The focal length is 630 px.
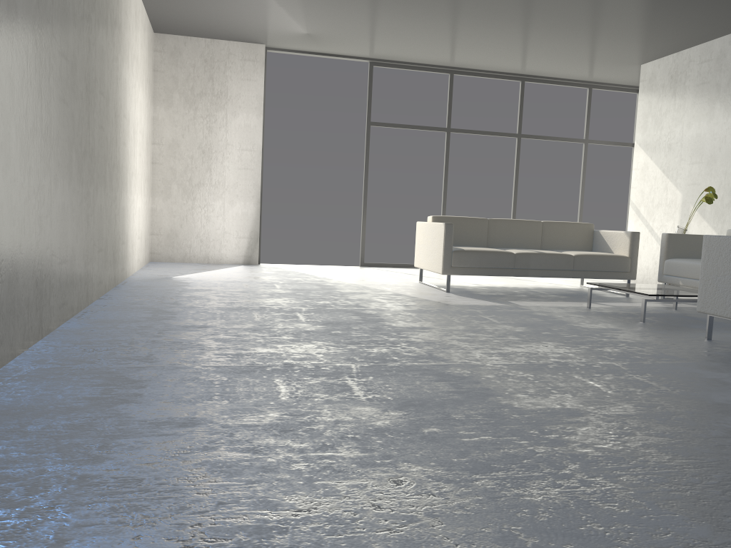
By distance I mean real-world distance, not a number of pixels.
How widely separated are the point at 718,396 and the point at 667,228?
193 inches

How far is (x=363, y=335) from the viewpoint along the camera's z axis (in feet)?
10.7

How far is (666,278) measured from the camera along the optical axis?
556 centimetres

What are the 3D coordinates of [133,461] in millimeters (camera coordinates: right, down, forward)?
(-547, 442, 1495)

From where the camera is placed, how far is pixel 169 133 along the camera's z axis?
7012 mm

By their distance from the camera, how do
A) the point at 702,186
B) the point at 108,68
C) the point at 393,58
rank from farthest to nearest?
1. the point at 393,58
2. the point at 702,186
3. the point at 108,68

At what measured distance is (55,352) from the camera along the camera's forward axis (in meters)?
2.55

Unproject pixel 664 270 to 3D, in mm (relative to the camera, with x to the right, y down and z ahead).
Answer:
(2634, -35, 5582)

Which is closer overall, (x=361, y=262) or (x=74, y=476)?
(x=74, y=476)

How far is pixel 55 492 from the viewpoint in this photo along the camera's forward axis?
131cm

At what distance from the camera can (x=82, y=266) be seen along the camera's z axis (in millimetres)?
3586

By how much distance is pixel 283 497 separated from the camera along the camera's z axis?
1.34m

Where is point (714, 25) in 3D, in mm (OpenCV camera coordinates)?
(3181, -2270, 5775)

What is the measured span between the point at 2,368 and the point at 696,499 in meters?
2.22

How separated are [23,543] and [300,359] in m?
1.56

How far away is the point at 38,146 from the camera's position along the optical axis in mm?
2661

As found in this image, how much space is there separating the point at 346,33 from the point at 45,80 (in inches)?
170

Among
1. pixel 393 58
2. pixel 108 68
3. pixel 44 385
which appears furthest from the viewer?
pixel 393 58

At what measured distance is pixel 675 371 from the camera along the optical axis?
8.99 ft

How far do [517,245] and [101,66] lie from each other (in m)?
3.94

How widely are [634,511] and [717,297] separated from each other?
98.9 inches

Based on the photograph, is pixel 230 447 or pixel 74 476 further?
pixel 230 447
